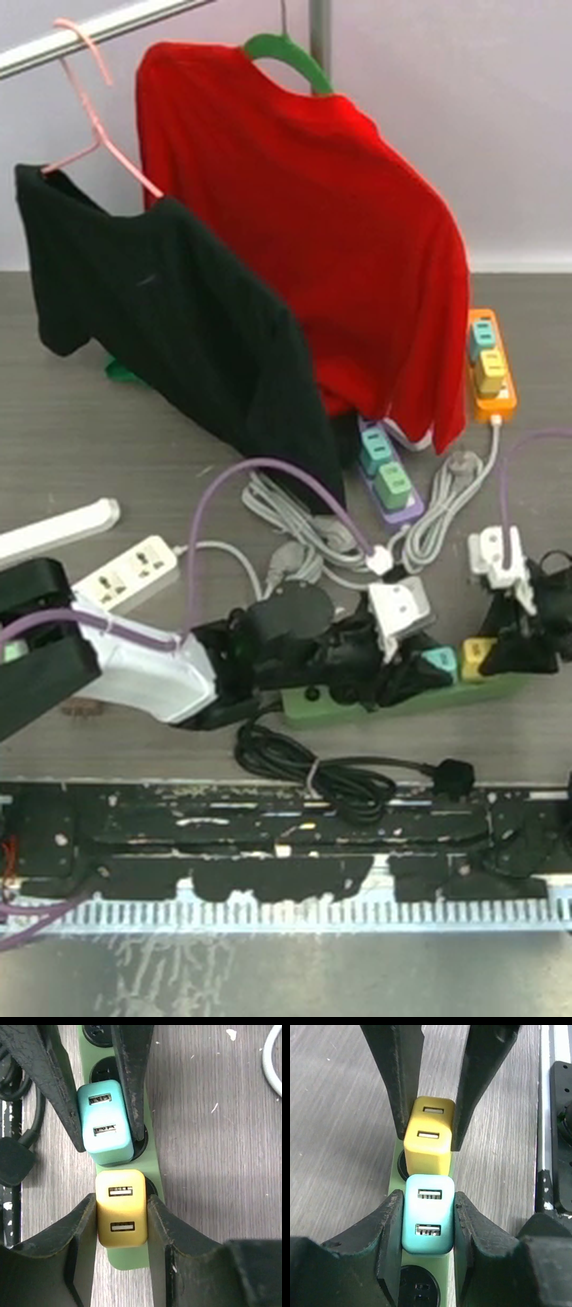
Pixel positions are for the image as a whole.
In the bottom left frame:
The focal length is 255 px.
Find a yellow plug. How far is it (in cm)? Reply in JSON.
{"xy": [120, 1202], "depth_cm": 12.8}
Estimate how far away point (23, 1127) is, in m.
0.239
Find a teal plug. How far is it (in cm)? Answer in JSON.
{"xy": [106, 1125], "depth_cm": 13.6}
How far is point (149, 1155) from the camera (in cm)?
17.9
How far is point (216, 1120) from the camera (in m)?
0.214
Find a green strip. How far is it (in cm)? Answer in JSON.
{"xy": [130, 1259], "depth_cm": 16.5}
